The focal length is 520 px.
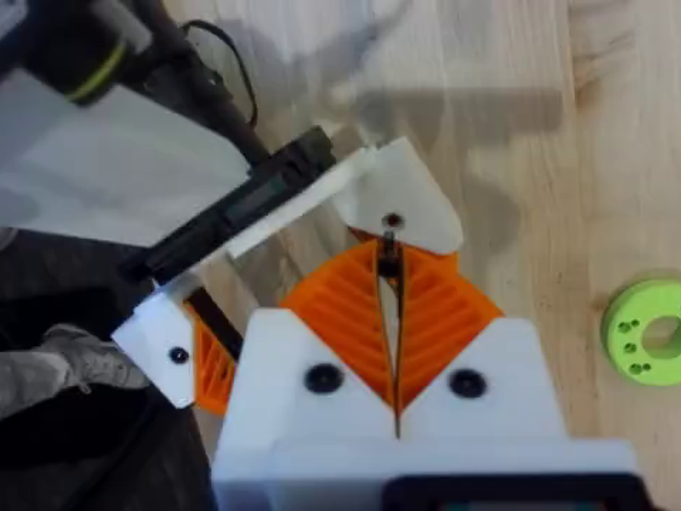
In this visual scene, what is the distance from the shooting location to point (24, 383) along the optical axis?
3.833 ft

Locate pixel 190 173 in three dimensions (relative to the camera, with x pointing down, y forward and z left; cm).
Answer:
(-3.1, 19.9, 5.5)

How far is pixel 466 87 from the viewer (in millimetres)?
377

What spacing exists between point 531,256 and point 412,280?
0.264 m

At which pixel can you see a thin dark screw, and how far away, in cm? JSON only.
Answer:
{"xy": [389, 244], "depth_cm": 18.6}

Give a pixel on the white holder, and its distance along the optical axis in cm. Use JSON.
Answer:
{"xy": [403, 179], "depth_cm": 21.9}

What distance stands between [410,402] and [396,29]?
0.311m

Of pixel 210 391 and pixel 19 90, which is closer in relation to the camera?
pixel 19 90

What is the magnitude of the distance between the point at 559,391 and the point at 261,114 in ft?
1.102

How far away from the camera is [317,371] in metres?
0.141

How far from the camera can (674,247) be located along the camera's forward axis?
388 millimetres

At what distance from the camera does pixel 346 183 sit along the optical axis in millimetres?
218

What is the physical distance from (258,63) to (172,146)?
23.2 centimetres

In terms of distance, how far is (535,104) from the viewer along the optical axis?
1.225 ft

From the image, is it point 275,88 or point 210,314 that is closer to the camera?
point 210,314

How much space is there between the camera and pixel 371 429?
0.397ft

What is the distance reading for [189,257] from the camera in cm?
24.1

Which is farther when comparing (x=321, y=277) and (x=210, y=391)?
(x=210, y=391)

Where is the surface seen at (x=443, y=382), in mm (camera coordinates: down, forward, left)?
(34, 136, -27)
